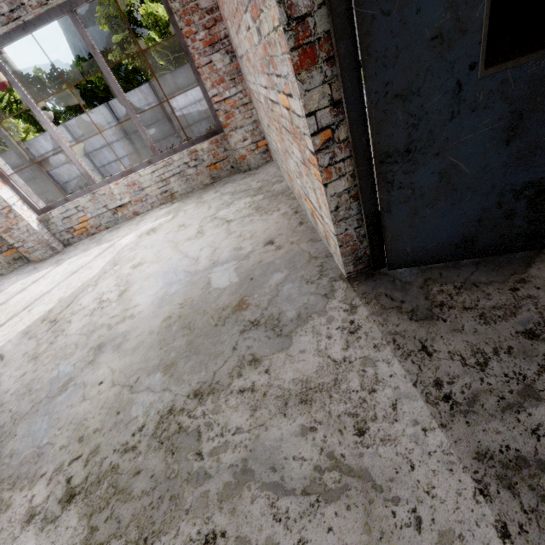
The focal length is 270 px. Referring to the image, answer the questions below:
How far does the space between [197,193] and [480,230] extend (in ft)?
14.8

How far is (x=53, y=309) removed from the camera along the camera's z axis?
3547 mm

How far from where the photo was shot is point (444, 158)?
4.74 feet

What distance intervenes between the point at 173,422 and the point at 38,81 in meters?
24.9

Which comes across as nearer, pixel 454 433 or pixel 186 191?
pixel 454 433

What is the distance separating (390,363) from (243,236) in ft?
7.11

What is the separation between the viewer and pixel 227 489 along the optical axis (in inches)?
52.2

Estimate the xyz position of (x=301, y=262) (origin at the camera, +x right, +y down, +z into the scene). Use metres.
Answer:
(0.26, -0.09, 2.44)

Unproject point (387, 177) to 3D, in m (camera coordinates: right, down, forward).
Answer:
(0.66, -0.54, 1.56)

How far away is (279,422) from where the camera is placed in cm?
147

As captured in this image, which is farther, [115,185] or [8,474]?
[115,185]

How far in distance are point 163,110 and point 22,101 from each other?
41.0ft

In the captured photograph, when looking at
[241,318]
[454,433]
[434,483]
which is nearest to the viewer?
[434,483]

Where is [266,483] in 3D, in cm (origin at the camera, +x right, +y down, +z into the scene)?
(-3, 100, 129)

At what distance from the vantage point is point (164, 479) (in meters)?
1.46

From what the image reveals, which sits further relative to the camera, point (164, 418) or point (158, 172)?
point (158, 172)

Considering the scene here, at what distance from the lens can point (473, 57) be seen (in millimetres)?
1163

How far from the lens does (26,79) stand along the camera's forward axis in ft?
58.0

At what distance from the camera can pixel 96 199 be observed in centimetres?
507

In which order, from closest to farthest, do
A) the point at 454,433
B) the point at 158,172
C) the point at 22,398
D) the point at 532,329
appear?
the point at 454,433, the point at 532,329, the point at 22,398, the point at 158,172

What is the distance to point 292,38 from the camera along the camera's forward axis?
47.4 inches

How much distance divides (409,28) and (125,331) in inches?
115

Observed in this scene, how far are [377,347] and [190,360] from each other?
4.35 feet
